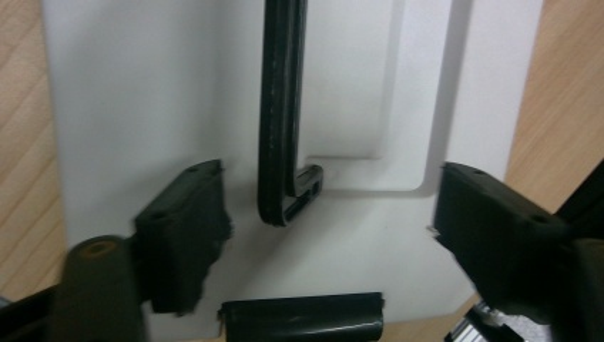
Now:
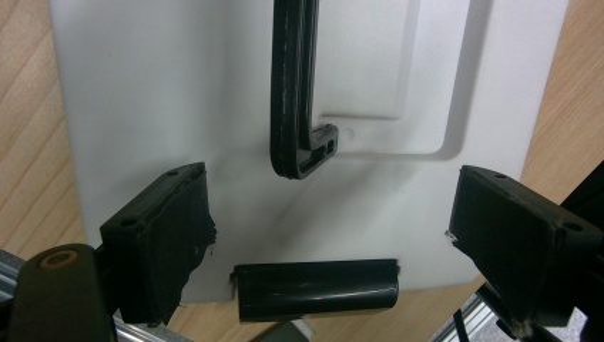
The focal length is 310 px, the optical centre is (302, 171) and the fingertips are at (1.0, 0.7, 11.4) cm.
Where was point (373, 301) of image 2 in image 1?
[360, 335]
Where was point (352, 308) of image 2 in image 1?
[341, 341]
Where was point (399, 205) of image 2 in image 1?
[382, 241]
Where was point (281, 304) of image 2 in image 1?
[270, 339]
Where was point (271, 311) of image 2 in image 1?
out of view
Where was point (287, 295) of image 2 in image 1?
[276, 330]
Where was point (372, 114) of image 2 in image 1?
[355, 153]
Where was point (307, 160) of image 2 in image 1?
[293, 205]
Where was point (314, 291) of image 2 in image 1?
[302, 326]
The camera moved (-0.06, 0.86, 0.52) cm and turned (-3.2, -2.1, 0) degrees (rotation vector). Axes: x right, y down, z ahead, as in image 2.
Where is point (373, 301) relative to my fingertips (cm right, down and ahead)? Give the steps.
In image 1: (360, 335)
Lens distortion: small
Without the rotation = (360, 335) rotated by (3.2, 2.1, 0) degrees = (370, 315)
Parallax in y = 315 - 301 = 14 px
Pixels from centre = 315 - 171 = 144 px
Depth = (focal length · move down - pixels from centre · move ahead) / parallax = (310 · 0.86 - 144 · 0.52) / 14 = (266.6 - 74.88) / 14 = 191.72 / 14 = 13.7 cm
Right of the camera = (x - centre x) · depth / focal length = (373 - 302) · 13.7 / 310 = 3.1 cm
Down from the camera = (y - centre y) · depth / focal length = (301 - 171) · 13.7 / 310 = 5.7 cm
Offset = (right, down, depth) - fingertips = (3.1, 5.7, 13.7) - (1.0, 0.7, 11.4) = (2.1, 5.0, 2.3) cm
Between the fingers? no
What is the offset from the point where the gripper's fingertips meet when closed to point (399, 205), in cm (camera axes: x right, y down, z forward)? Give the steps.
In image 1: (382, 241)
Lens distortion: small
Without the rotation = (382, 241) rotated by (3.2, 2.1, 0) degrees = (393, 224)
Parallax in y = 224 - 205 = 19 px
Pixels from centre = 224 - 171 = 53 px
Depth = (focal length · move down - pixels from centre · move ahead) / parallax = (310 · 0.86 - 53 · 0.52) / 19 = (266.6 - 27.56) / 19 = 239.04 / 19 = 12.6 cm
Right of the camera = (x - centre x) · depth / focal length = (399 - 302) · 12.6 / 310 = 3.9 cm
Down from the camera = (y - centre y) · depth / focal length = (205 - 171) · 12.6 / 310 = 1.4 cm
Offset = (right, down, depth) - fingertips = (3.9, 1.4, 12.6) - (1.0, 0.7, 11.4) = (2.9, 0.7, 1.2) cm
Between the fingers? maybe
